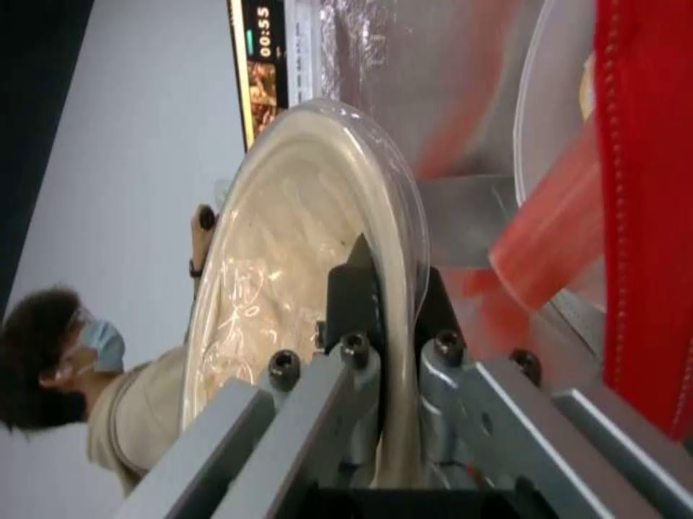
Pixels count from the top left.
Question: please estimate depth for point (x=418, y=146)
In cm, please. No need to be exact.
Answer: 38 centimeters.

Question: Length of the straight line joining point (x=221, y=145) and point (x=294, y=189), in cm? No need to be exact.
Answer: 353 centimeters.

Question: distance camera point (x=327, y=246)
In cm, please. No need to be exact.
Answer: 18 centimeters.

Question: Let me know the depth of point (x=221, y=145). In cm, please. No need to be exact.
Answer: 341 centimeters.

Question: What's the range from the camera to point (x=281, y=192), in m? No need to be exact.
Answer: 0.19 meters.

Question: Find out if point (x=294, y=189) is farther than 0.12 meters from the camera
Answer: Yes.

